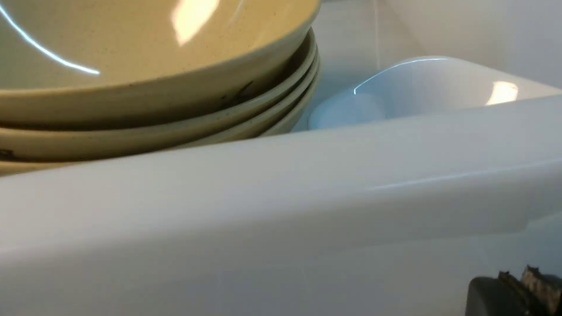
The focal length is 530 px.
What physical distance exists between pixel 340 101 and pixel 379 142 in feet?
0.530

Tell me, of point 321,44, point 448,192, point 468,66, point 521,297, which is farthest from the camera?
point 321,44

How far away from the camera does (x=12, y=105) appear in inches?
8.47

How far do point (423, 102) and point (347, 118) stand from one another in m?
0.055

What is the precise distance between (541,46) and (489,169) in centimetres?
24.0

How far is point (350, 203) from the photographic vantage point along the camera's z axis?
0.127 m

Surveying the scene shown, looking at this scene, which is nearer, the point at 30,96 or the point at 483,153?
the point at 483,153

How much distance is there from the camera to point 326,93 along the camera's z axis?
44.7cm

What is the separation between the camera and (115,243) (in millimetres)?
127

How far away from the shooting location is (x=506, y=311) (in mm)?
94

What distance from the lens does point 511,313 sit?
0.306 ft

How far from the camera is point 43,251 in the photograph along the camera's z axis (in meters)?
0.126

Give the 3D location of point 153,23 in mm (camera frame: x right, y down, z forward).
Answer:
(-92, -97, 397)

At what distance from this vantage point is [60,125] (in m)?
0.225

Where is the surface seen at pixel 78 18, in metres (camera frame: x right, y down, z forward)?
(-0.138, -0.096, 0.381)

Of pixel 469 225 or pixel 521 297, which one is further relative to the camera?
pixel 469 225

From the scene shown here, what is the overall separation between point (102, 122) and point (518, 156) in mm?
165
